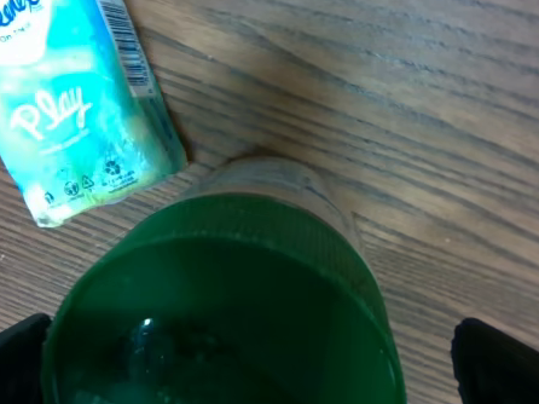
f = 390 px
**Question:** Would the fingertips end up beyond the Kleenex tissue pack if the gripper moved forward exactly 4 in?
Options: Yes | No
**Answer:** Yes

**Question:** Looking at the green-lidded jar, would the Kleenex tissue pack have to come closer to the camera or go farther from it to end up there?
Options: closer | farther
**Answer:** closer

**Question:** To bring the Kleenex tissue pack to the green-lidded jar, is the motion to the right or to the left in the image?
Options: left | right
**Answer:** right

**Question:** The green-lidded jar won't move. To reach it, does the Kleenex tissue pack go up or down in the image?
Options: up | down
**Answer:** down

